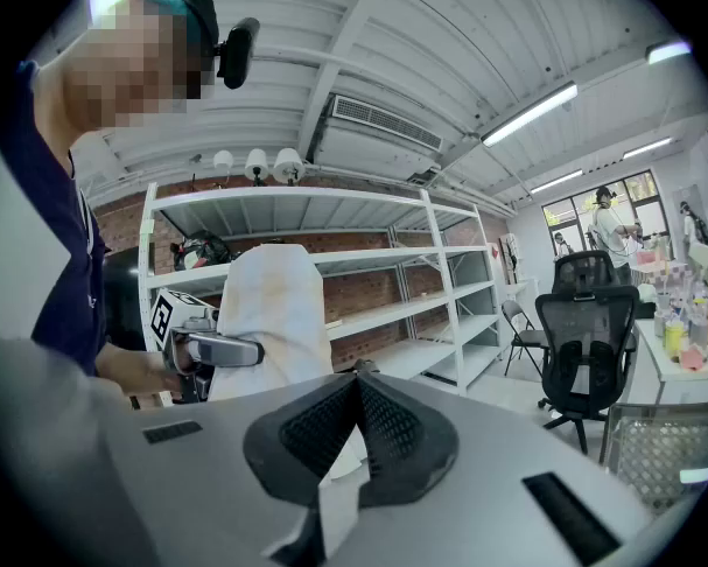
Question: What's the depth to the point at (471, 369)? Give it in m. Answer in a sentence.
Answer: I'd say 1.48 m.

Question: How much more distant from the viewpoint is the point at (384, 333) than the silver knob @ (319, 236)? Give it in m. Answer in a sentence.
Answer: I don't see a silver knob.

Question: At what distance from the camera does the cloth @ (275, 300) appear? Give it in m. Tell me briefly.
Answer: Looks like 0.20 m.

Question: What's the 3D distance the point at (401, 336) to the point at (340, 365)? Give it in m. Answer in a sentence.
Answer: I get 0.76 m.

